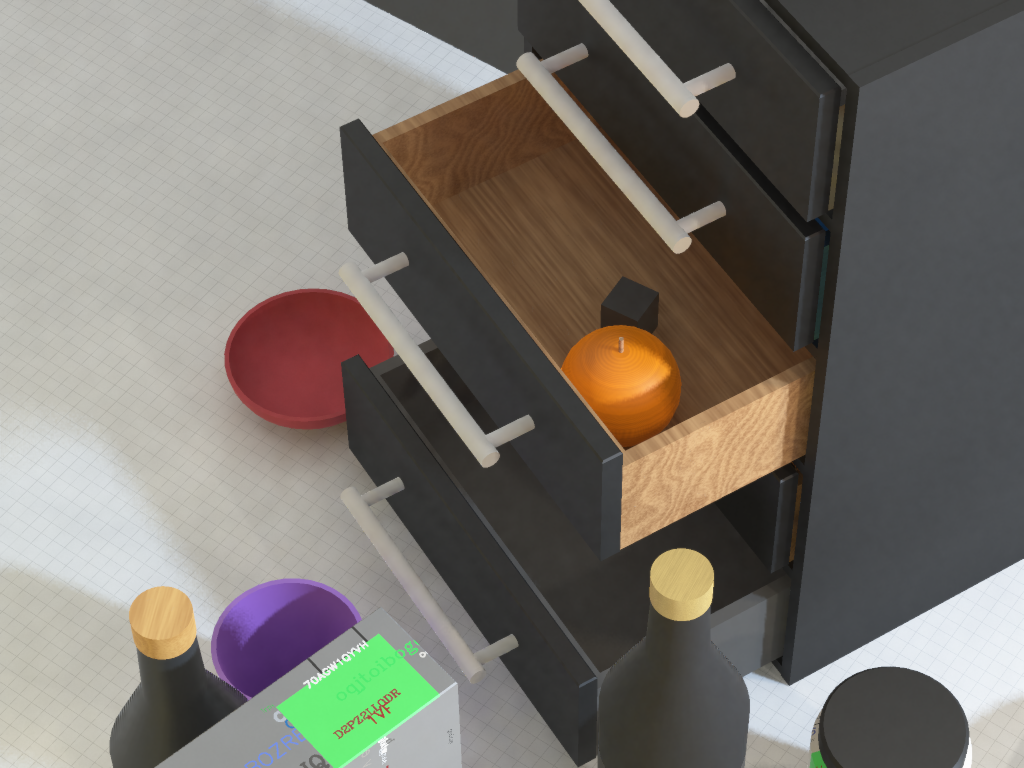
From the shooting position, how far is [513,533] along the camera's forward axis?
1.74 meters

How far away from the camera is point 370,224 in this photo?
1.59 m

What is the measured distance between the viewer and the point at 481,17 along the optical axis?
255.2cm

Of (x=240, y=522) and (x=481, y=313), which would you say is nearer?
(x=481, y=313)

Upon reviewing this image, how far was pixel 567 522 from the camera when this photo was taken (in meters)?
1.75

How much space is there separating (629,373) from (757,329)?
4.66 inches

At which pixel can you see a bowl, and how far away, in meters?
(300, 355), 1.838 meters

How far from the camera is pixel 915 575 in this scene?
1.68m

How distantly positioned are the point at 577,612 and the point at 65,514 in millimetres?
320

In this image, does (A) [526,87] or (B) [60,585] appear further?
(B) [60,585]

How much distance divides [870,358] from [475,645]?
1.160ft

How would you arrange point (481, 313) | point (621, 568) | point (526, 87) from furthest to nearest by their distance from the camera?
point (621, 568), point (526, 87), point (481, 313)

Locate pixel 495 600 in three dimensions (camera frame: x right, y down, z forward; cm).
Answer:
(-0.9, 12.2, 164.7)

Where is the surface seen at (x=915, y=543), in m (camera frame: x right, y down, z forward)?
(0.228, 0.090, 1.647)

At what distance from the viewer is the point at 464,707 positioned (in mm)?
1683

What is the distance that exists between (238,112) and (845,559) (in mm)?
587

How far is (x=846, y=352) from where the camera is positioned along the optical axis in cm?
145.3

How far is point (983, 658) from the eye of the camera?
1.70 m
